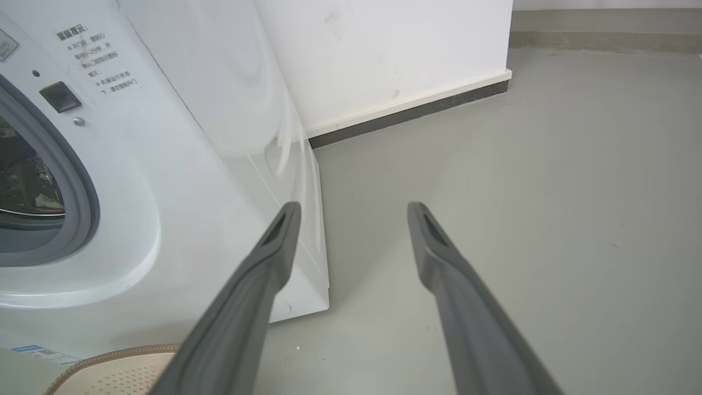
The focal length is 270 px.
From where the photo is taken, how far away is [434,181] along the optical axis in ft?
2.359

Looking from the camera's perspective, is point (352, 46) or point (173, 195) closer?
point (173, 195)

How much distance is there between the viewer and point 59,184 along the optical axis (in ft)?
0.901

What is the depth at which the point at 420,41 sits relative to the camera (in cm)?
78.5

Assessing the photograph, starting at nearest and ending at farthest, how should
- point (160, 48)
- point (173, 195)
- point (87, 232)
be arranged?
point (160, 48) < point (173, 195) < point (87, 232)

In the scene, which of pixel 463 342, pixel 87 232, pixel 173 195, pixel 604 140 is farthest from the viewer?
pixel 604 140

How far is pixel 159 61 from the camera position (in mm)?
206

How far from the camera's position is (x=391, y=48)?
31.08 inches

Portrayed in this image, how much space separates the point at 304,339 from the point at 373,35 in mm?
781

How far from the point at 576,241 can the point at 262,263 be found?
0.640 metres

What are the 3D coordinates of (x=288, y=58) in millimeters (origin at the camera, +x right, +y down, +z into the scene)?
(-174, -387, 781)

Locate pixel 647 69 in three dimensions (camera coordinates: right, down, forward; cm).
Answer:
(97.0, -39.5, 82.2)

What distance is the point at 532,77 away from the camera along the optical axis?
95.1 centimetres

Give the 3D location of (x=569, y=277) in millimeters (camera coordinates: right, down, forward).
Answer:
(393, 153, 470)

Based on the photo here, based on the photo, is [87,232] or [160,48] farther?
[87,232]

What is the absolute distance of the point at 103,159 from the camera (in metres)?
0.266

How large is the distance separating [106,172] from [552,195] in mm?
779

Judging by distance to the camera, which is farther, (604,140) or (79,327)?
(604,140)

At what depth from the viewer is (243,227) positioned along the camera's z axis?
1.078ft

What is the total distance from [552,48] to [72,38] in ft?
4.685

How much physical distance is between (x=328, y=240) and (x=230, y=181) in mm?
419

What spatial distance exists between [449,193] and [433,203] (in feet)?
0.167

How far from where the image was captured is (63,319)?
41.2 centimetres
